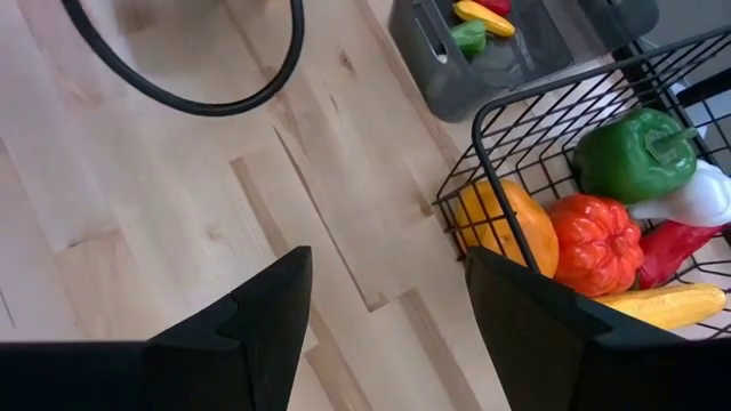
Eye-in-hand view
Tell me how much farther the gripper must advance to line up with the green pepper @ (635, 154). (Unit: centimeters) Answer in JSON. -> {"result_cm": 18.2}
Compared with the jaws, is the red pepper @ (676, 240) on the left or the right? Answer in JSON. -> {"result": "right"}
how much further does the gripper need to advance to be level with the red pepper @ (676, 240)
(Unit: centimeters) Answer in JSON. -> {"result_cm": 19.0}
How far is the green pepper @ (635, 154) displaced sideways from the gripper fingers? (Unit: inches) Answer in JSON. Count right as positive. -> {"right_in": 7.8}
